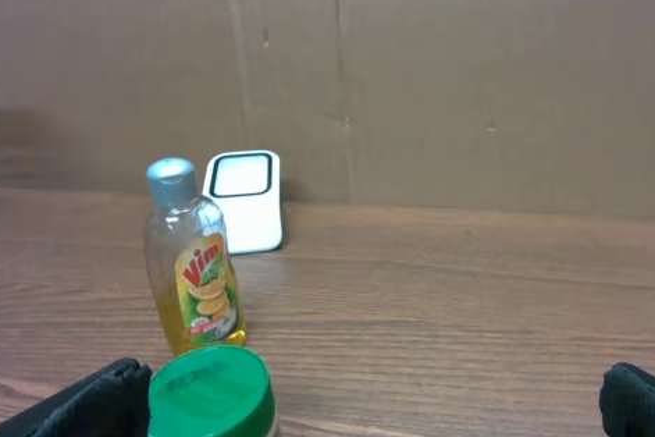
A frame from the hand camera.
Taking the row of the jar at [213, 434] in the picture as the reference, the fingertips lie above it.
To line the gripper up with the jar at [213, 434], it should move 8.1 cm left and 10.6 cm down.
